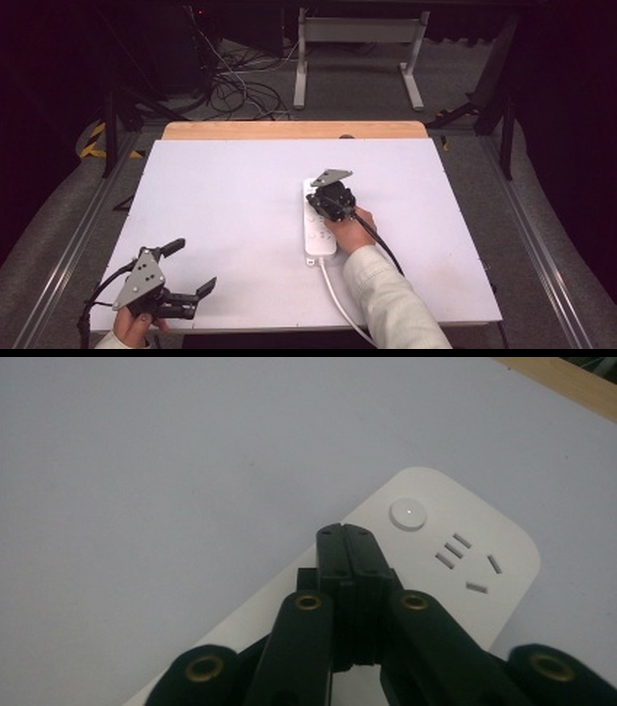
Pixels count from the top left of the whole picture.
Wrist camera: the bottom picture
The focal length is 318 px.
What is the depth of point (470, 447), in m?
0.200
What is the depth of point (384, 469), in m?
0.185
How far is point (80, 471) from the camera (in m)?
0.168
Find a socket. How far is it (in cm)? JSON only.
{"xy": [467, 561], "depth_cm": 12.0}
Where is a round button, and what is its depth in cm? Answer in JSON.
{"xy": [408, 516], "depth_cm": 12.7}
